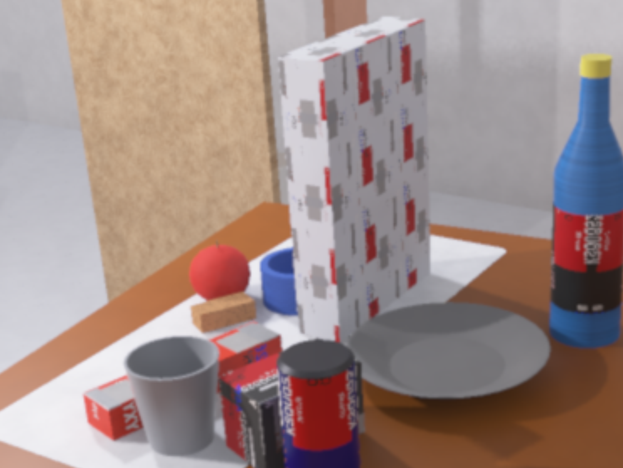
- the can at 319,416 depth from viewpoint: 0.92 m.
- farther object (the bottle at 590,220 | the spot at 149,24): The spot at 149,24.
- front-most of the plate at 449,349, the spot at 270,220: The plate at 449,349.
- closer to camera (the box at 223,312 vs the spot at 129,443): The spot at 129,443.
- est. distance the bottle at 590,220 to the spot at 149,24: 1.78 m.
